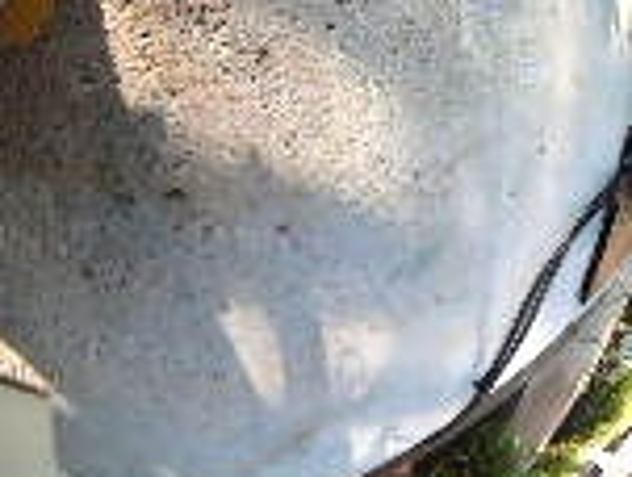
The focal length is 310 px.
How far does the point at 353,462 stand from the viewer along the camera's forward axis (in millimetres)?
241

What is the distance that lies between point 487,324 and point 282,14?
24.5 cm

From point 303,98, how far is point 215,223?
5.4cm

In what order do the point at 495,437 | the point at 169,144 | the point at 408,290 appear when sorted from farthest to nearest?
1. the point at 495,437
2. the point at 408,290
3. the point at 169,144

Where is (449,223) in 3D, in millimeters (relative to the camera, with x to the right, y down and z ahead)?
(71, -6, 158)

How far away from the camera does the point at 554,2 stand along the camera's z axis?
4.83 inches

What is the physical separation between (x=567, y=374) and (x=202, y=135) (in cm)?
353.2

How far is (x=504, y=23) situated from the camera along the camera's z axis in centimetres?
11.8

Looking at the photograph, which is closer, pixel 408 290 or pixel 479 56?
pixel 479 56

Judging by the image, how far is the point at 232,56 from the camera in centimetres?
9.2

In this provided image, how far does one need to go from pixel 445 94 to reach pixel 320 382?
0.16 m

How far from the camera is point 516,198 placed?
175 mm

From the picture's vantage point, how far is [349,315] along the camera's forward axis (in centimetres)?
15.7

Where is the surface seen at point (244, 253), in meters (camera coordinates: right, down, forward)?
(-0.027, 0.006, 0.122)

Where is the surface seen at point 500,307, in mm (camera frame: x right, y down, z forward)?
(142, 60, 222)

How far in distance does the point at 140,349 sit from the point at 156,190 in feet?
0.22

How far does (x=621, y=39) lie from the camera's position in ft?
0.54

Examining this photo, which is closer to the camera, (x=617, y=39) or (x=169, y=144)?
(x=169, y=144)

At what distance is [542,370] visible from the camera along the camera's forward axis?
1.82 meters

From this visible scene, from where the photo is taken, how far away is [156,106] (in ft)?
0.30

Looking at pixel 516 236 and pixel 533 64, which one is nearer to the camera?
pixel 533 64

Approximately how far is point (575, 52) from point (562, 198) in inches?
4.64

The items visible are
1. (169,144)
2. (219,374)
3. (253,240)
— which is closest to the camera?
(169,144)
